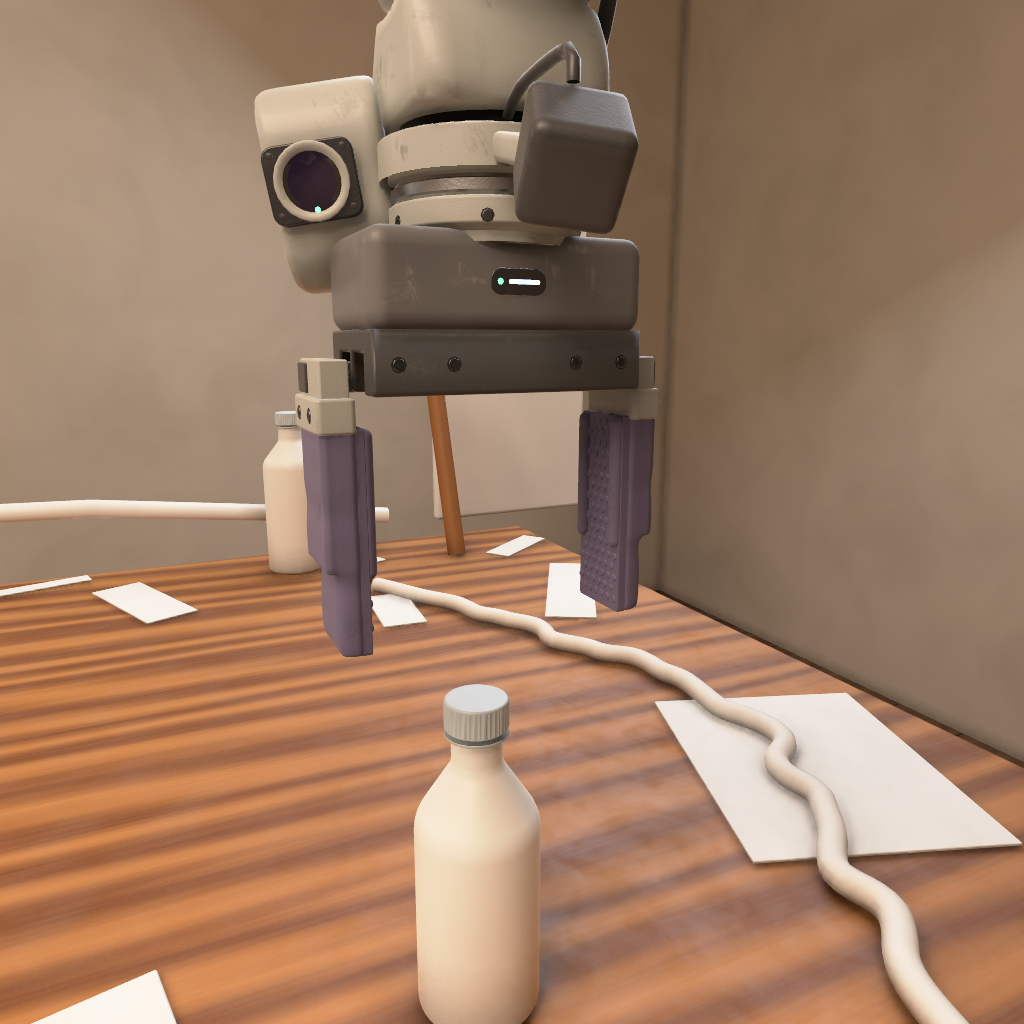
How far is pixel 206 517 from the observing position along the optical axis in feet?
3.56

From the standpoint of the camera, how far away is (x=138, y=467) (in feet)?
7.91

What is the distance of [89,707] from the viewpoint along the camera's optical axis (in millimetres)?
694

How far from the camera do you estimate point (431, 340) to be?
237 millimetres

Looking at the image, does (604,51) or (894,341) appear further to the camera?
(894,341)

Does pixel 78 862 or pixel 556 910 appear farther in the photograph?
pixel 78 862

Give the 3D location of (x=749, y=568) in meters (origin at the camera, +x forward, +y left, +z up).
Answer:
(2.882, -0.871, -0.207)

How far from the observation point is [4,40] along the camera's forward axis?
6.782 feet

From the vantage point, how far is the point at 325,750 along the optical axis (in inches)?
24.53

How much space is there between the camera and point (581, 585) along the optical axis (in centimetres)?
32.3

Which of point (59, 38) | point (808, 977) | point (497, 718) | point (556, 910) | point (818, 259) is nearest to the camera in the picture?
point (497, 718)

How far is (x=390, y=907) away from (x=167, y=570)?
2.564 feet

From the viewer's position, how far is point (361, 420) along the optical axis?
105.68 inches

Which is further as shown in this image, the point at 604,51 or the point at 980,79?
the point at 980,79

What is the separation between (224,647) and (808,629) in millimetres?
2255

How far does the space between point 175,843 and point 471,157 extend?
1.548 ft

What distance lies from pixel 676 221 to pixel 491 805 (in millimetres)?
3069

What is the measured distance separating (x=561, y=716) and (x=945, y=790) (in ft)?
0.96

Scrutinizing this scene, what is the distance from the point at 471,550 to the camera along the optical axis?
47.45 inches

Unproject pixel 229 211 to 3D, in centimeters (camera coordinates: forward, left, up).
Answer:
(238.0, 85.6, 91.0)

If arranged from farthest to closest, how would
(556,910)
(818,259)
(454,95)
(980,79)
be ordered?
(818,259) → (980,79) → (556,910) → (454,95)

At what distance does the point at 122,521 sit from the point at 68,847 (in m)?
2.13

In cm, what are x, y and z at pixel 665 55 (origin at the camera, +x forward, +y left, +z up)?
(291.4, -56.9, 169.3)
